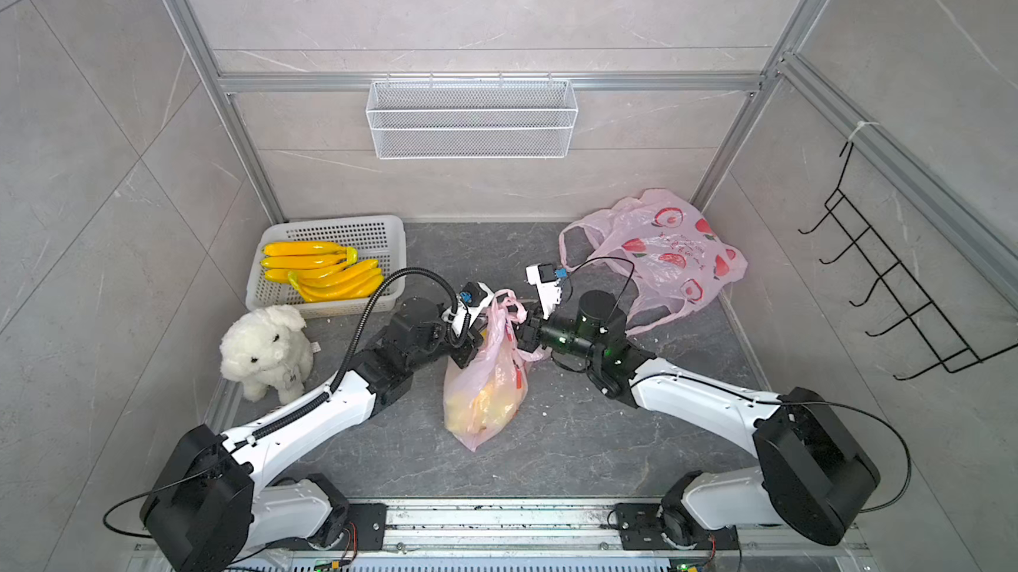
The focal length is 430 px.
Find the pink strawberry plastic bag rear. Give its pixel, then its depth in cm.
(672, 257), 104.1 cm
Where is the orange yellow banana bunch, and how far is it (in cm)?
(319, 272), 106.9 cm
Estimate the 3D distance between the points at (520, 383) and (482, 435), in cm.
12.2
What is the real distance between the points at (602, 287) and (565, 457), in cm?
43.3
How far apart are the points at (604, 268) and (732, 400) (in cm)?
63.9
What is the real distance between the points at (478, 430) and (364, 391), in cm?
32.5
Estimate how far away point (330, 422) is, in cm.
50.9
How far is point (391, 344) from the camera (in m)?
0.619
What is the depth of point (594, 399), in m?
0.903
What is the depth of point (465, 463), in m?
0.820
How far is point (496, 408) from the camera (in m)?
0.782
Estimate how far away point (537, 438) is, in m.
0.851
